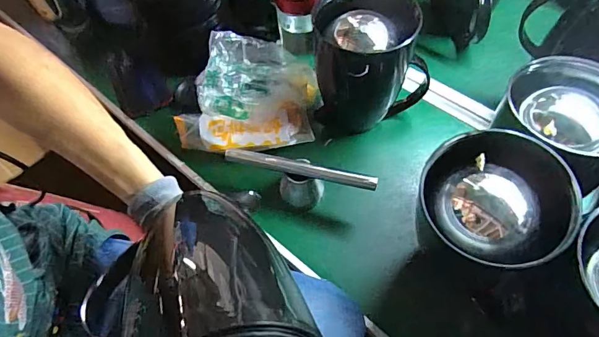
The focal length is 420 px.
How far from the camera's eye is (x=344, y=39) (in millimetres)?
528

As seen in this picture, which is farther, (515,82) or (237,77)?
(237,77)

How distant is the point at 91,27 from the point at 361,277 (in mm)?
688

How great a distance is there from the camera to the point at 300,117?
0.622 meters

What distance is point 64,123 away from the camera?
14.90 inches

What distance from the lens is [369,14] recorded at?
524mm

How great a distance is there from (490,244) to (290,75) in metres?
0.355

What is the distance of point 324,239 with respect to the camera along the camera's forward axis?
0.557 m

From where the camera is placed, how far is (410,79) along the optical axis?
677 millimetres

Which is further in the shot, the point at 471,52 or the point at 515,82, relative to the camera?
the point at 471,52

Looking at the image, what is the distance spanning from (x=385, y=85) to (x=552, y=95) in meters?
0.209

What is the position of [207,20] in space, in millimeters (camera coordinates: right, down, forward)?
(-146, -236, 664)

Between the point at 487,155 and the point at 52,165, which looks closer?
the point at 487,155

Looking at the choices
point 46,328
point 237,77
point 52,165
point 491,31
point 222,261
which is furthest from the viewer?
point 52,165

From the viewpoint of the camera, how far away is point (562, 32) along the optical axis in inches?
22.16

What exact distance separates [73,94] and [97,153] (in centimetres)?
5.8

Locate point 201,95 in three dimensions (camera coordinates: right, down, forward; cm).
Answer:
(-13.6, -10.2, 57.9)

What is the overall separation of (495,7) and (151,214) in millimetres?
604

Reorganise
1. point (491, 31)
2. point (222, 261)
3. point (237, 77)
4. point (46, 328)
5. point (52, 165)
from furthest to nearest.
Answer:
point (52, 165)
point (491, 31)
point (237, 77)
point (46, 328)
point (222, 261)

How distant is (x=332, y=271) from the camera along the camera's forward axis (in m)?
0.537

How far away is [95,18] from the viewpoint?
787mm

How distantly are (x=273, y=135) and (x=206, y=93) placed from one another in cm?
10.9

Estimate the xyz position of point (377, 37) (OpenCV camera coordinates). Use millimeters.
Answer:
(98, -164, 522)
